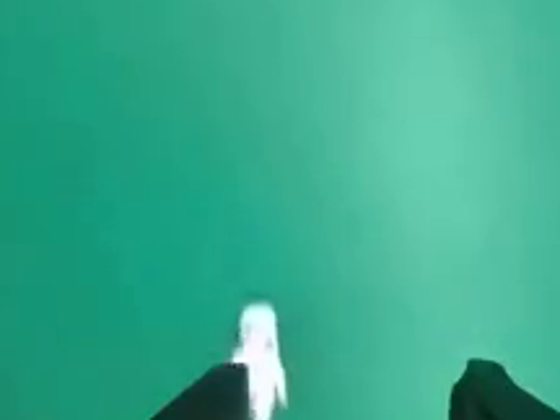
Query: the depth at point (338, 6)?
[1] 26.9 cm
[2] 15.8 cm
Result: [1]
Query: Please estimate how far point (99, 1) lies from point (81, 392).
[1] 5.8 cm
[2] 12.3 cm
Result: [2]
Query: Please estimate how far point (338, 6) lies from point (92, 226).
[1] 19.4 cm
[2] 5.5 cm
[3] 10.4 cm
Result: [3]
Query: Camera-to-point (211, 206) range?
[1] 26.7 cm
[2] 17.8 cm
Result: [1]
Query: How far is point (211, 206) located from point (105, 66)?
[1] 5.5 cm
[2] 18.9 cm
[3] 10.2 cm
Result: [1]
